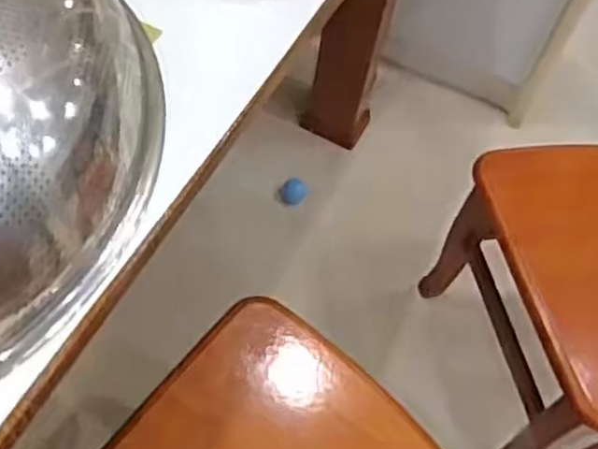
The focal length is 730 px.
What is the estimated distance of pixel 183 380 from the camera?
941 mm

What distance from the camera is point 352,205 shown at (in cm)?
166.5

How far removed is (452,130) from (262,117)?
1.539 ft

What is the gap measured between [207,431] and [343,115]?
859mm

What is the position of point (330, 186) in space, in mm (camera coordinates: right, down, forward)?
(64, -90, 1656)

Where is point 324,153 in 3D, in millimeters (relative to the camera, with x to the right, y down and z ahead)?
(53, -164, 1658)

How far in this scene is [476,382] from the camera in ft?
4.73

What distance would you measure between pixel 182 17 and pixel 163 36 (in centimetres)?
3.5

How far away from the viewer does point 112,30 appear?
699 millimetres

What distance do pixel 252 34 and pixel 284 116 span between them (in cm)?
72.2

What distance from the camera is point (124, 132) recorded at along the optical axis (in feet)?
2.26

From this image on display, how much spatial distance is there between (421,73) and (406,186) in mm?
262

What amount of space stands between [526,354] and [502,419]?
0.726ft

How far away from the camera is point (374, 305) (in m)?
1.57

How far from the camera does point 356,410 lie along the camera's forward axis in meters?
0.92

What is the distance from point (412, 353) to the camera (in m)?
1.50

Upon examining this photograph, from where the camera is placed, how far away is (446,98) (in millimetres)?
1723

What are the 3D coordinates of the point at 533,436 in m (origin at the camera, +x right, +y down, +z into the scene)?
(0.355, 0.320, 1.237)
